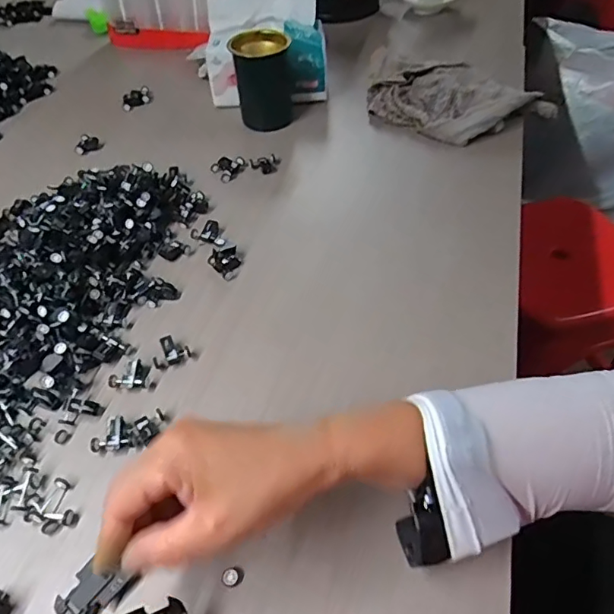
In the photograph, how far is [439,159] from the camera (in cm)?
63.5

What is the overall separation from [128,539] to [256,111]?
56.0cm

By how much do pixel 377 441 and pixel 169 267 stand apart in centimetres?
31.2

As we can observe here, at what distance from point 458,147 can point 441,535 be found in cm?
48.6

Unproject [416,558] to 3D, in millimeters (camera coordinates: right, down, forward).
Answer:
(65, 149, 292)

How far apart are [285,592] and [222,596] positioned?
0.129 ft

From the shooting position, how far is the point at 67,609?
1.001 ft

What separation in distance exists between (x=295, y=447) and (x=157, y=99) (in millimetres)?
648

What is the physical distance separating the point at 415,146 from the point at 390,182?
0.053m

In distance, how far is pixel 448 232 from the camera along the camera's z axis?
666 millimetres

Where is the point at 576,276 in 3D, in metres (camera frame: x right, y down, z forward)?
(0.452, -0.051, 0.840)

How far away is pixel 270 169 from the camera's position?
2.016 ft

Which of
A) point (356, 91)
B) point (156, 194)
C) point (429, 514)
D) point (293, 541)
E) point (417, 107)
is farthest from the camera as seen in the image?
point (356, 91)

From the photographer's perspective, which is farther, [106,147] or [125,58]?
[125,58]

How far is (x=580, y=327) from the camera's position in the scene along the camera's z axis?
2.600 ft

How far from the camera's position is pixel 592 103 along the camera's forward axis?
3.196 feet

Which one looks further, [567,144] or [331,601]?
[567,144]

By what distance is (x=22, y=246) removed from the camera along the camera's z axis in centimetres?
48.6

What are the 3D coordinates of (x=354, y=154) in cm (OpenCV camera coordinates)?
(6.2, -19.6, 65.4)

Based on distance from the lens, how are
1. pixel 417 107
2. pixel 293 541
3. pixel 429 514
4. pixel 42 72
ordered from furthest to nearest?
pixel 42 72 > pixel 417 107 > pixel 293 541 > pixel 429 514

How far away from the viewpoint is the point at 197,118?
70.5 cm

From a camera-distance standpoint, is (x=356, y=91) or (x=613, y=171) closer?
(x=356, y=91)

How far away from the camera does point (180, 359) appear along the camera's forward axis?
43.0 cm
